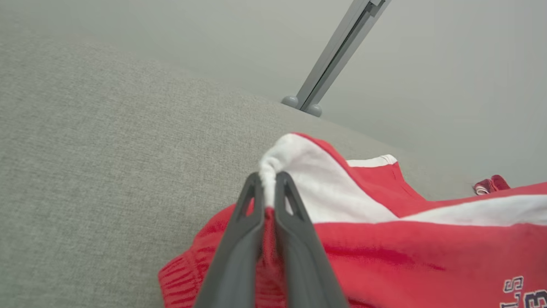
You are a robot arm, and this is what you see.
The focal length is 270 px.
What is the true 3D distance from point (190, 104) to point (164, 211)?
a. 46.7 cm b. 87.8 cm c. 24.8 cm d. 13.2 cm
d. 13.2 cm
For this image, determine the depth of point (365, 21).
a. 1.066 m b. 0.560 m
b. 0.560 m
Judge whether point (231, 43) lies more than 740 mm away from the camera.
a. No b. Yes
a. No
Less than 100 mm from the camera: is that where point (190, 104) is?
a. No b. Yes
a. No
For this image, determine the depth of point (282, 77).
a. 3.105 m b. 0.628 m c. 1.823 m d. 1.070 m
b. 0.628 m
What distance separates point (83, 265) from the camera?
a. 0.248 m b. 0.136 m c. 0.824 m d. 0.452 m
b. 0.136 m
